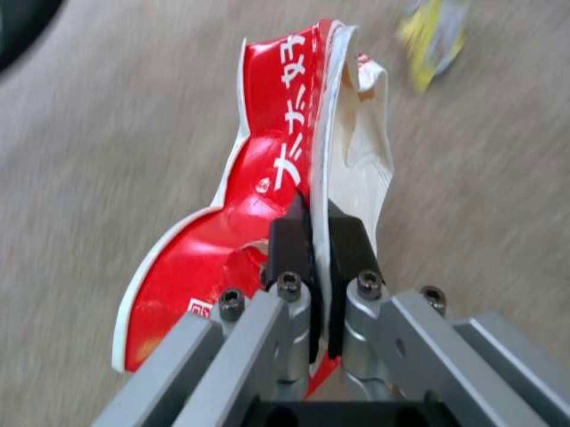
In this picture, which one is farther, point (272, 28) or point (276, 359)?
point (272, 28)

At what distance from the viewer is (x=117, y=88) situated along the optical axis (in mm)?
377

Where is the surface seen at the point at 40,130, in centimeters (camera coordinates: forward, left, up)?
(36.8, 31.7, 8.0)

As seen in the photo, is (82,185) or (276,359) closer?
(276,359)

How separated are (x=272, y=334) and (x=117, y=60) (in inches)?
18.23

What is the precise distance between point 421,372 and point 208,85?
32.1cm

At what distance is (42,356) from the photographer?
0.209 m

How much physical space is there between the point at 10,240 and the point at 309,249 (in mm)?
325

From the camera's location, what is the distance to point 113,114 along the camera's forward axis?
0.347m

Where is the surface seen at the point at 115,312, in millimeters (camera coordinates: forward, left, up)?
(213, 127, -56)

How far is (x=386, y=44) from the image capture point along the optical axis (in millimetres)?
295

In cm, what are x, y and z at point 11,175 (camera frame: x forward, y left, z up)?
(33.1, 31.8, 3.3)

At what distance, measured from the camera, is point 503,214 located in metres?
0.183

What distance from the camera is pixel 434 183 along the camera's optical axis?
0.671 ft

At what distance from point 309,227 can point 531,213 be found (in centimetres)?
15.8

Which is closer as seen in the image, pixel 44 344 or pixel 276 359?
pixel 276 359

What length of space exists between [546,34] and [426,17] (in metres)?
0.101

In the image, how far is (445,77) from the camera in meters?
0.251

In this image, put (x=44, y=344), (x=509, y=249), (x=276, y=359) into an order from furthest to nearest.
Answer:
(x=44, y=344), (x=509, y=249), (x=276, y=359)

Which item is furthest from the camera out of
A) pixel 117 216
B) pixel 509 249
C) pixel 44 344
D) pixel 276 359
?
pixel 117 216

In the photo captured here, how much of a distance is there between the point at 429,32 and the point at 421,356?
0.862ft

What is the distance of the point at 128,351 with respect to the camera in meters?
0.167

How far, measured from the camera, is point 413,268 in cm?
17.9
